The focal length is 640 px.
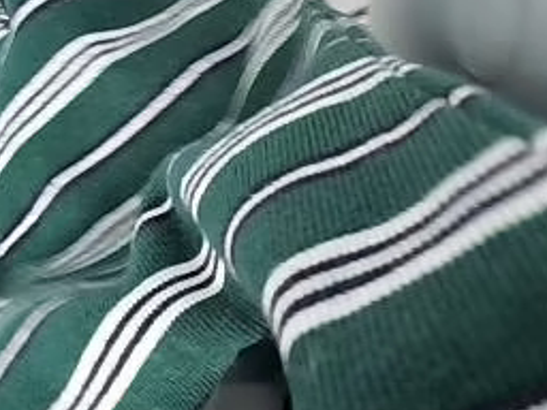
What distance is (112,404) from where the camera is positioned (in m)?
0.099

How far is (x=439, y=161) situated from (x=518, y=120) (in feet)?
0.036

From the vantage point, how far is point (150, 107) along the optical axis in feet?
0.486

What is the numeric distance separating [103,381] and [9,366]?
0.025m

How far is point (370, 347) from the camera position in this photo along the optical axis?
0.062m

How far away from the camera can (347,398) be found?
0.060 meters

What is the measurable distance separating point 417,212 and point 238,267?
2.4cm

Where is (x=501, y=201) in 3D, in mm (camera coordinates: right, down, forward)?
(23, 0, 64)

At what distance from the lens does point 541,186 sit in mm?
63

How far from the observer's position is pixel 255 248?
0.078 meters

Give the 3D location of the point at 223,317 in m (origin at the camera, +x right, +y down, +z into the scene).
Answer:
(-0.007, 0.016, 0.094)

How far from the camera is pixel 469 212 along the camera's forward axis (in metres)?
0.065

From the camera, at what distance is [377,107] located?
82 millimetres

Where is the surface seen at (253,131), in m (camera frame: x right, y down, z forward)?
(-0.003, -0.011, 0.101)

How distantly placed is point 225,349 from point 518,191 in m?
0.047

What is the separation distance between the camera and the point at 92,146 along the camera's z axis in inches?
5.83
